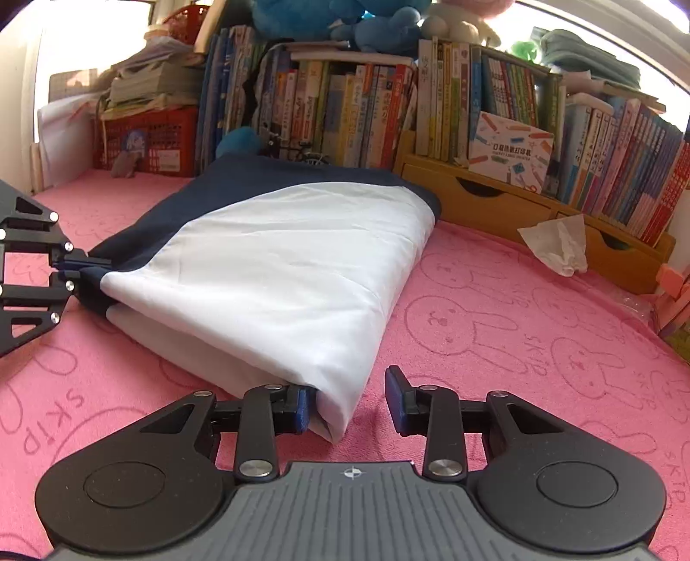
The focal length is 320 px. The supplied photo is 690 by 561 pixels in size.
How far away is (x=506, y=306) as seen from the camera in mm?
287

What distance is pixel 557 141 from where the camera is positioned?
390mm

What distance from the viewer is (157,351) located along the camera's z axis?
15.9cm

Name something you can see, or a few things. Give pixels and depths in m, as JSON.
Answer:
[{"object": "red crate", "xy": [151, 138], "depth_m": 0.498}, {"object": "pink towel-like cover", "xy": [539, 328], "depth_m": 0.265}, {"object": "folded navy-and-white garment", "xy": [276, 263], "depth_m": 0.170}]

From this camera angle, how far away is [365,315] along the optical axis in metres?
0.15

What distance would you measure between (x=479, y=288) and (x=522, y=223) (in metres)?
0.18

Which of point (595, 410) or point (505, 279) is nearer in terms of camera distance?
point (595, 410)

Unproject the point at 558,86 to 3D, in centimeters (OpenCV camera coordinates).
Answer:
(32.8, -33.4, 35.3)

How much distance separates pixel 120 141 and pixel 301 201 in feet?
1.95

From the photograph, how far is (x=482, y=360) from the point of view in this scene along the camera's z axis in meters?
0.22

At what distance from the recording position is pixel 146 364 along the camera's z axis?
162 millimetres

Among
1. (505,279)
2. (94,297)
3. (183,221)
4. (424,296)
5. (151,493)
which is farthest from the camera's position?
(505,279)

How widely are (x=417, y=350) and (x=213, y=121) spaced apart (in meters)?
0.52

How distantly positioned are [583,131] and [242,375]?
53.1cm

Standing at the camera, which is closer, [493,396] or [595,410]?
[493,396]

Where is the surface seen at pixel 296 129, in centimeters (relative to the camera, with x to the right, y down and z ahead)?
(-9.3, -28.1, 48.9)

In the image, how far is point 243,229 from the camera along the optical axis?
0.716ft

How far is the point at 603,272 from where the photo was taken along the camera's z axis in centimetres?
38.9
